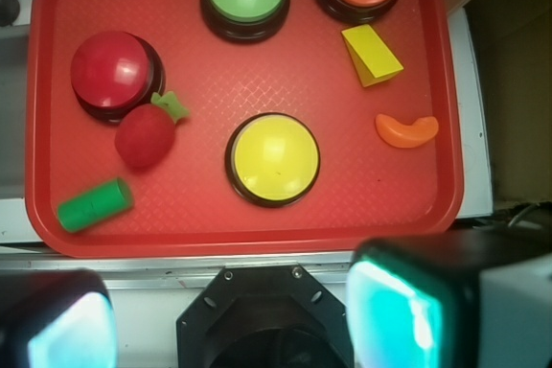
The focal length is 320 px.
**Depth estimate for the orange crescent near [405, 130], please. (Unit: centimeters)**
28.6 centimeters.

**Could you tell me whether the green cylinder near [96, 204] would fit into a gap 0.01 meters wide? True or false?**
False.

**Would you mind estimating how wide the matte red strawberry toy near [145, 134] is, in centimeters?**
4.5 centimeters.

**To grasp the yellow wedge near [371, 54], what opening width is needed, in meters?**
0.034 meters.

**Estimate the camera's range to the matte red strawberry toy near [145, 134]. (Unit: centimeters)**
25.7 centimeters.

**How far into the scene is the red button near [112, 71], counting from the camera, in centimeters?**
26.3 centimeters.

